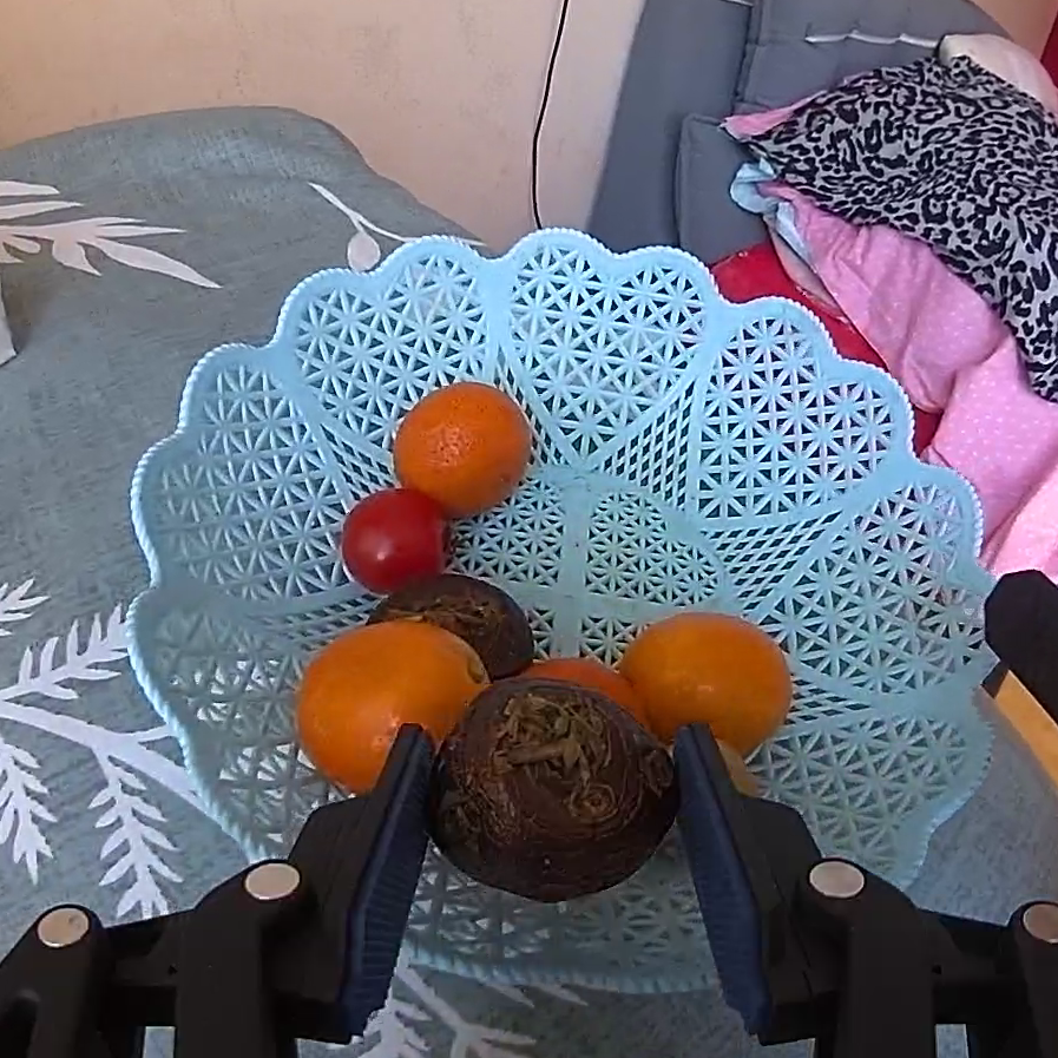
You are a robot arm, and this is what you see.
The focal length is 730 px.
Would the dark brown round fruit at (558, 797) need a longer hook than the red fruit at (394, 541) to pull it in to the camera?
No
After rotating the picture a whole turn, is the dark brown round fruit at (558, 797) on the right or left of the red fruit at (394, 541)?
Right
Which side should I shove the light blue lattice basket at (722, 462) from, left or right, so it slides out of the frame across the more distant side edge?
Right
To drag the red fruit at (394, 541) away from the dark brown round fruit at (558, 797), should I pull it leftward in the picture?
Yes
With the camera held level facing north, which way from centre lies the light blue lattice basket at (722, 462), west or east?
East
